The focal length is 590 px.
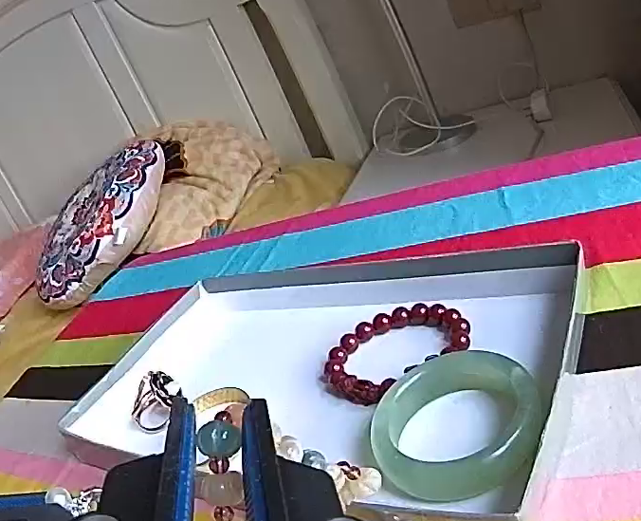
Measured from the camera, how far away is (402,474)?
23.3 cm

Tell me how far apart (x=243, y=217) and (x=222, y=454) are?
3.296 feet

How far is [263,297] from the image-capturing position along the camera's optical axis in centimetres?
43.0

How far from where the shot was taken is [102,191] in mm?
1049

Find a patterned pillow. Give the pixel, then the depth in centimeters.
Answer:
(106,215), 96.6 centimeters

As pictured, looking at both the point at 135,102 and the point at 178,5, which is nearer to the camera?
the point at 178,5

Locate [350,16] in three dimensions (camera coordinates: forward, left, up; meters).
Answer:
(1.092, -0.073, 0.479)

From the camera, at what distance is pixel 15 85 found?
4.493 ft

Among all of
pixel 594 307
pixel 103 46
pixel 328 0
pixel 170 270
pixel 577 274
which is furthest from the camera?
pixel 103 46

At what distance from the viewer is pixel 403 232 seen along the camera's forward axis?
463mm

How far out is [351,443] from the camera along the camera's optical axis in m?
0.28

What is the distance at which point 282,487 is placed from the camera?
86 mm

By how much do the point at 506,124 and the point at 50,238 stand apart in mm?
933

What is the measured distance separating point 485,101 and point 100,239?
30.36 inches

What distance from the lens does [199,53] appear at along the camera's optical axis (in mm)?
1184

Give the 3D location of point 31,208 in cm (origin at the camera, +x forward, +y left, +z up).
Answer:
(161.0, 86.3, 16.3)

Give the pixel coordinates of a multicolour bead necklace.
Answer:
[221, 482]

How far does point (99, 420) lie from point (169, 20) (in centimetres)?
102.7

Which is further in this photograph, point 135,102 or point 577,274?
point 135,102
